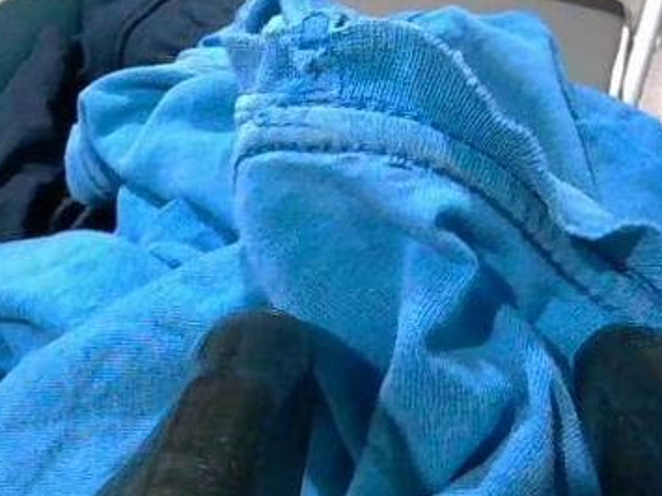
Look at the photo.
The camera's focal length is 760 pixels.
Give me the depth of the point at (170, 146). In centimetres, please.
19.1 centimetres

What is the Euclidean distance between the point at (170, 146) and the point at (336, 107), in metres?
0.090 metres

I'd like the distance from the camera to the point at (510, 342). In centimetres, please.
10.6 centimetres

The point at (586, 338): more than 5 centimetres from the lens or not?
yep

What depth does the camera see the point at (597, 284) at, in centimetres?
11.0 centimetres

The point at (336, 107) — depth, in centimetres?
11.0 centimetres

